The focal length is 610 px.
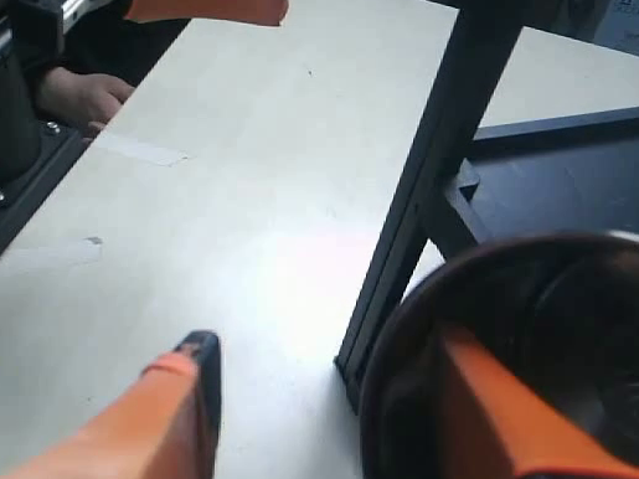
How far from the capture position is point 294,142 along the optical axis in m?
0.51

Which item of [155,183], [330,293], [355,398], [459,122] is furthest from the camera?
[155,183]

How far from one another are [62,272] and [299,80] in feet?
0.94

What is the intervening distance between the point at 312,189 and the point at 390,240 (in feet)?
0.65

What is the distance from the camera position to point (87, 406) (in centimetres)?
34.2

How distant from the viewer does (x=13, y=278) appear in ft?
1.27

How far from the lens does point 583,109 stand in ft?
1.99

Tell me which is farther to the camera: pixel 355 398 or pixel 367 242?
pixel 367 242

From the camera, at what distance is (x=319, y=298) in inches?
16.10

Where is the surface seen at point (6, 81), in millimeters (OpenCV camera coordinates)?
(-188, -96, 373)

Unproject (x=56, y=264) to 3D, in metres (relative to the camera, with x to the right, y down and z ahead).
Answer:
(-0.168, 0.016, 0.400)

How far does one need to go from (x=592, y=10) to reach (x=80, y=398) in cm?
158.3

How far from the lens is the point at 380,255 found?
11.87 inches

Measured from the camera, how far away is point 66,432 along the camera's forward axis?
0.33 m

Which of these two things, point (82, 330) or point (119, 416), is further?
point (82, 330)

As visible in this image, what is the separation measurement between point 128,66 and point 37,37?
0.55 m

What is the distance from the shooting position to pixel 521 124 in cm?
27.7

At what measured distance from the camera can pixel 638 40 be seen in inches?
58.25

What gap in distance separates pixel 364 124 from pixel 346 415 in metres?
0.28

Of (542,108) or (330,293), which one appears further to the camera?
(542,108)

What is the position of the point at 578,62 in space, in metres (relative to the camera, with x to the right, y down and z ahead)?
(0.288, -0.197, 0.669)

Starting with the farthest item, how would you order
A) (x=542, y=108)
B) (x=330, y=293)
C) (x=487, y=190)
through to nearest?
(x=542, y=108) > (x=330, y=293) > (x=487, y=190)

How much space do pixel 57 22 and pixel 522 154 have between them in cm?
20.5
